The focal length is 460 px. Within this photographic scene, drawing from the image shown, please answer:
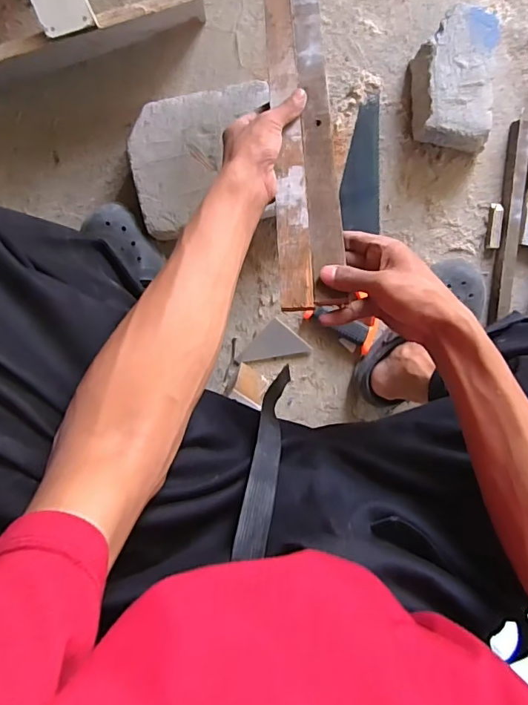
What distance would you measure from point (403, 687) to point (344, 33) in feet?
2.714

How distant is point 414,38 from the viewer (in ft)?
2.243

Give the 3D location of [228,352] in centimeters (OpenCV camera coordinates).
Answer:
(-5.3, -1.2, 78.5)

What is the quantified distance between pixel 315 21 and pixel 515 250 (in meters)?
0.488

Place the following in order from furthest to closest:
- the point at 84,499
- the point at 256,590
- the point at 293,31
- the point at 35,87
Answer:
1. the point at 35,87
2. the point at 293,31
3. the point at 256,590
4. the point at 84,499

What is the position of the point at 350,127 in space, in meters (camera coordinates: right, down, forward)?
(0.147, -0.385, 0.713)

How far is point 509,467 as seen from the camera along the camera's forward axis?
14.37 inches

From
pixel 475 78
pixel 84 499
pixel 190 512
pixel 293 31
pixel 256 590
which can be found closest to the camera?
pixel 84 499

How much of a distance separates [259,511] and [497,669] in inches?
7.15

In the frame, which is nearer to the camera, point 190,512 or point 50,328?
point 50,328

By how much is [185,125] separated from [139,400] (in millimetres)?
490

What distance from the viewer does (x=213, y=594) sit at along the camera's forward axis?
12.62 inches

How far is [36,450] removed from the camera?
0.334m

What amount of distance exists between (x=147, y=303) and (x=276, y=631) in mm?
231

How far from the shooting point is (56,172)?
0.746 metres

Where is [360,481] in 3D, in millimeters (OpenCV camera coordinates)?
(94, 113, 454)

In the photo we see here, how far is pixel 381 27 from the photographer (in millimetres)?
682

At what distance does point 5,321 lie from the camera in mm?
313

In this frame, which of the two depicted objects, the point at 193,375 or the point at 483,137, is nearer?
the point at 193,375

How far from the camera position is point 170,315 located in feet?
1.188

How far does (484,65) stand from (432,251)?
0.305m

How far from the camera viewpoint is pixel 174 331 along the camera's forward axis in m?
0.361
